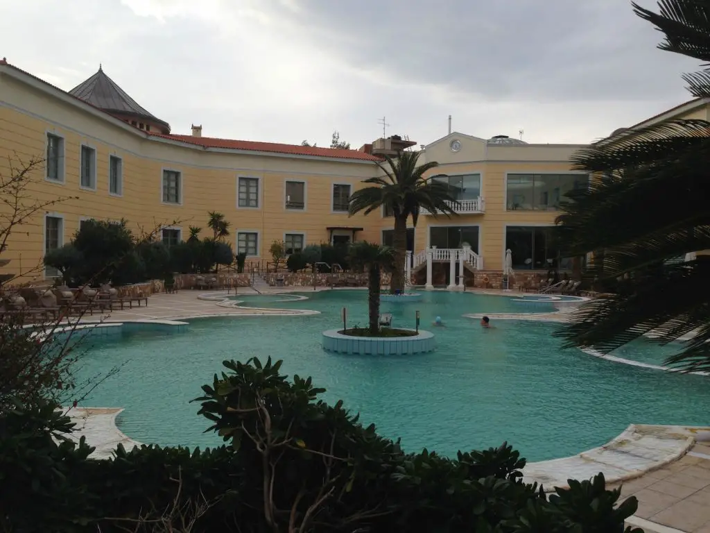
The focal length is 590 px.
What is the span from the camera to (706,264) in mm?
3639

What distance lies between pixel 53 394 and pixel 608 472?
4.54 m

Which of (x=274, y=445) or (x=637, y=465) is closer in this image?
(x=274, y=445)

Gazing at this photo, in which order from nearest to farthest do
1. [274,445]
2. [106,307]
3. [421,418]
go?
1. [274,445]
2. [421,418]
3. [106,307]

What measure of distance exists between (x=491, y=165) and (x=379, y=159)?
839cm

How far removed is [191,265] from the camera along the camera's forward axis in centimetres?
3000

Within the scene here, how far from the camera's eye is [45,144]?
22.2 meters

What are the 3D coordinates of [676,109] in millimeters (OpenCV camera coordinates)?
(11574, -5656, 21391)

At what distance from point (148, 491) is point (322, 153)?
36.4 m

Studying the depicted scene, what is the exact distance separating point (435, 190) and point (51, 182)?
596 inches

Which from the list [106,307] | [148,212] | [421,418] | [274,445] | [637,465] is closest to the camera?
[274,445]

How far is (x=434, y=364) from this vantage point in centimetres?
1118

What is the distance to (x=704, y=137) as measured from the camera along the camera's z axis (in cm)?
371

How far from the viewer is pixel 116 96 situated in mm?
38031

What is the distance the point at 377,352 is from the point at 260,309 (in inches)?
328

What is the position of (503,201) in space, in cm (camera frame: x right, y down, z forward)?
(843, -369, 3381)

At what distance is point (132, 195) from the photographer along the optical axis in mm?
30156

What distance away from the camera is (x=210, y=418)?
3041 millimetres

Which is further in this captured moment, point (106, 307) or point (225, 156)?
point (225, 156)

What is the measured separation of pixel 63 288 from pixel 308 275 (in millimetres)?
16254

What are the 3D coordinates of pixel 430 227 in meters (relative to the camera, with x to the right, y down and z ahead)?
(4.55, -2.33, 35.94)

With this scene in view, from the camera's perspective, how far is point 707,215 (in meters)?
3.59

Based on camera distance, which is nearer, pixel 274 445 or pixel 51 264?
pixel 274 445
